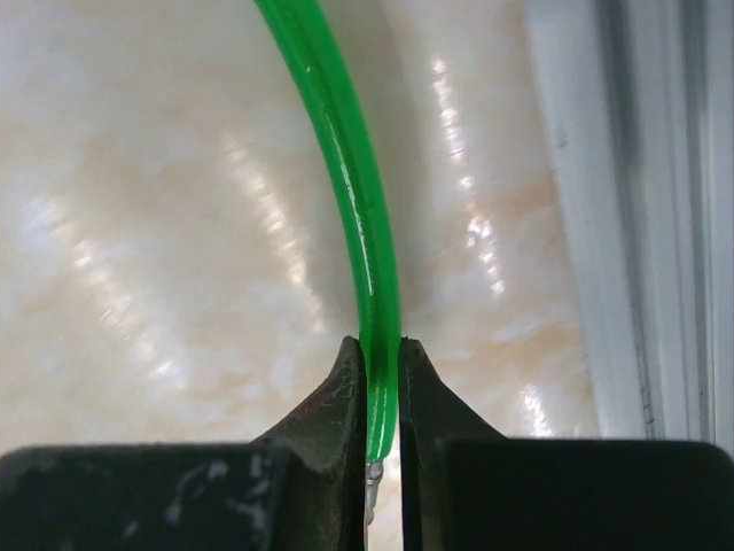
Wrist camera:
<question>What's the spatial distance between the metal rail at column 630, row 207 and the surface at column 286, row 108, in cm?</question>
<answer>Roughly 10.2 centimetres in a straight line.</answer>
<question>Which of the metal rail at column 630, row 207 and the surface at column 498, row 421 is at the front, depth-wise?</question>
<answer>The metal rail at column 630, row 207 is nearer the lens.</answer>
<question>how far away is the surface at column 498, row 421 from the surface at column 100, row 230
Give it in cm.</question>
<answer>They're about 14.5 centimetres apart.</answer>
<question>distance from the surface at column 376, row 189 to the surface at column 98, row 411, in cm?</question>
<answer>Close to 12.8 centimetres.</answer>
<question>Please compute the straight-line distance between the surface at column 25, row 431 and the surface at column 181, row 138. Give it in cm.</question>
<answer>I'd say 12.5 centimetres.</answer>
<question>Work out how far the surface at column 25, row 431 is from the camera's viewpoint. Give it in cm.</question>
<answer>Roughly 18.2 centimetres.</answer>
